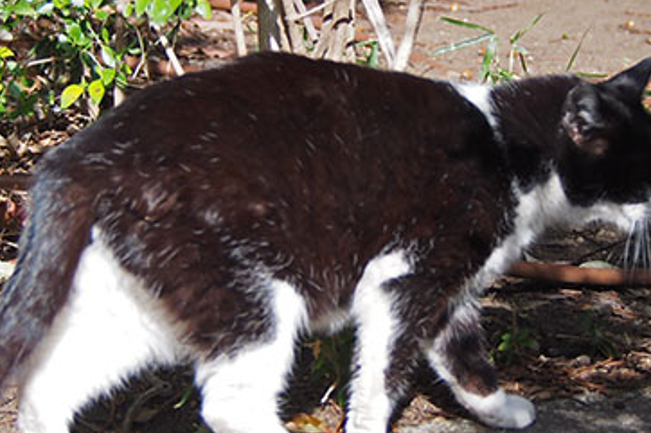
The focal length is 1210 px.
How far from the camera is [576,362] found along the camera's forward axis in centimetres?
355

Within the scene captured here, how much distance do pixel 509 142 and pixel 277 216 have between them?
71 centimetres

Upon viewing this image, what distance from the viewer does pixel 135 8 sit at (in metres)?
3.34

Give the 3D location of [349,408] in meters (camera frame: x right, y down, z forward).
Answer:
(0.06, 0.47, 2.96)

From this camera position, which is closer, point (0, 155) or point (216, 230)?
point (216, 230)

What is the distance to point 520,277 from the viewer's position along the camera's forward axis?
13.0ft

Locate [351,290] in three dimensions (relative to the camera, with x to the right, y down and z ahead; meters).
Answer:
(0.06, 0.18, 2.97)

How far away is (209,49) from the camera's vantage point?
5715mm

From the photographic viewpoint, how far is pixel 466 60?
18.7ft

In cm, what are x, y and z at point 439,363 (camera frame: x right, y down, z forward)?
(30, 39, 319)

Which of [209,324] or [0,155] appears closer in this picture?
[209,324]

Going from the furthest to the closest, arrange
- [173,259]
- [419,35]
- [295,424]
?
[419,35] → [295,424] → [173,259]

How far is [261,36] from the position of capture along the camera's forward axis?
165 inches

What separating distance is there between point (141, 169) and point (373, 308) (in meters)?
0.65

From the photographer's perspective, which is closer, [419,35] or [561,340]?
[561,340]

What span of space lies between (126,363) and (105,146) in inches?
20.8

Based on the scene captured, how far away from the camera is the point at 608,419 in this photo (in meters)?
3.05

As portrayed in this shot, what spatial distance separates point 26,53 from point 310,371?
1710mm

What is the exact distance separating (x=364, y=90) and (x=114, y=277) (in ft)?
2.55

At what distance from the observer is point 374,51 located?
4500mm

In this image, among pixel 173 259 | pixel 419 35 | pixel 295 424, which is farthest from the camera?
pixel 419 35

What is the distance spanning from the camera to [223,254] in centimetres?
273

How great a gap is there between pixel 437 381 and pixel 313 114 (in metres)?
1.00
